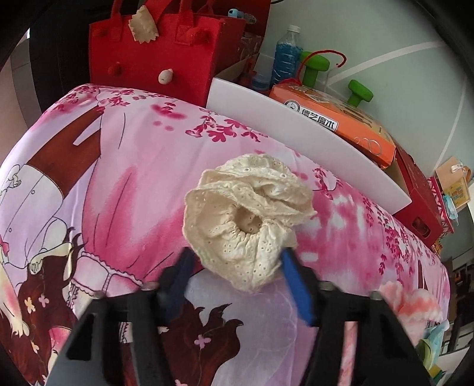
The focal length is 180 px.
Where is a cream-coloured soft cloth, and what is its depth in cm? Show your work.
Position in the image: (244, 248)
Endpoints: (198, 183), (289, 246)
Apparent size = √((289 − 198)² + (246 − 183)²) = 111 px
True size ≈ 7.2 cm
Distance = focal length × true size / apparent size = 180 × 7.2 / 111 = 11.7 cm
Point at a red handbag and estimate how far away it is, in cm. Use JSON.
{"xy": [191, 50], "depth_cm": 16.9}
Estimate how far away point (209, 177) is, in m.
0.117
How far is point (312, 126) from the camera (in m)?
0.208
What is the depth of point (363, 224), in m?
0.195
